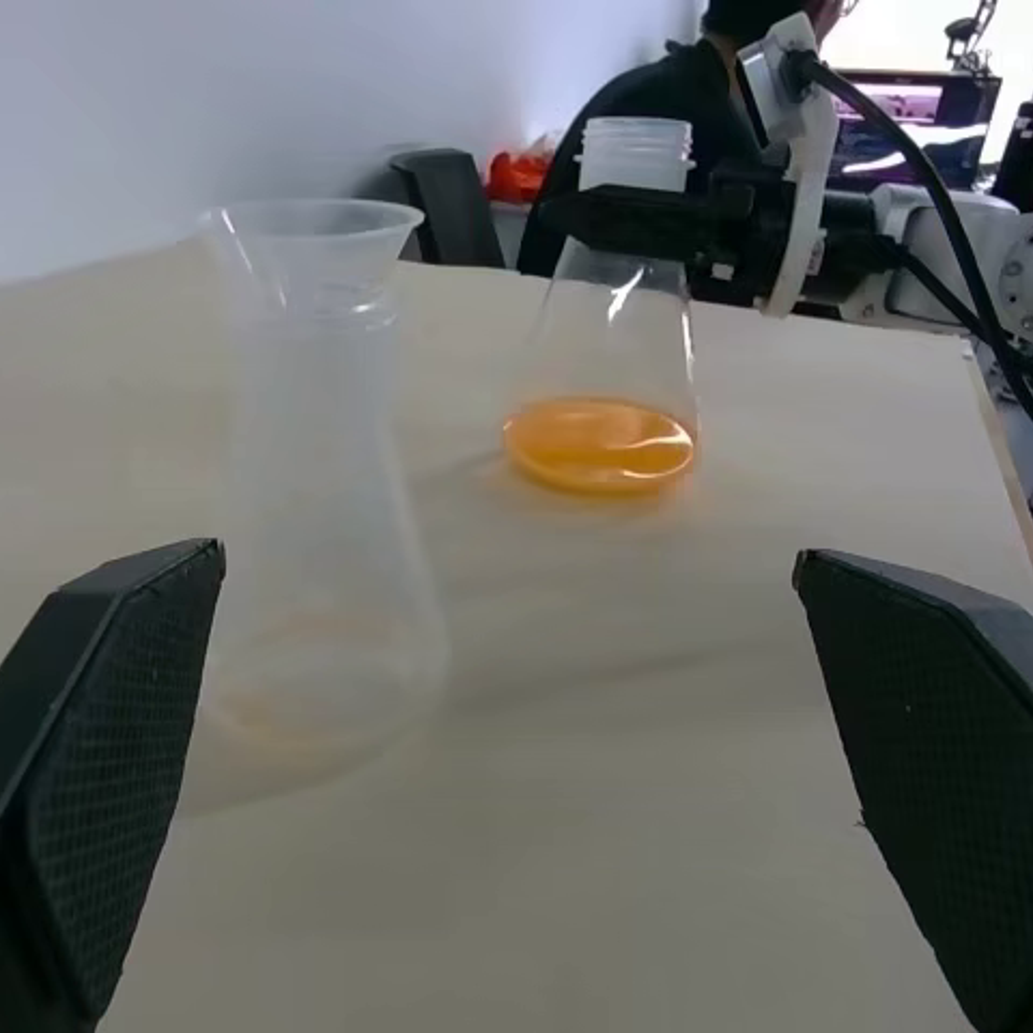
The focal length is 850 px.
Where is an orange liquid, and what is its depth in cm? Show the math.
Position in the image: (592, 446)
Endpoints: (506, 446), (694, 446)
Apparent size = 694 - 506 = 188 px
True size ≈ 8.5 cm
Depth = focal length * true size / apparent size = 850 * 8.5 / 188 = 38.4 cm
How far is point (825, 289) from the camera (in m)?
0.336
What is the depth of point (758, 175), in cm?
30.6
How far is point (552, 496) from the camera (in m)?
0.394
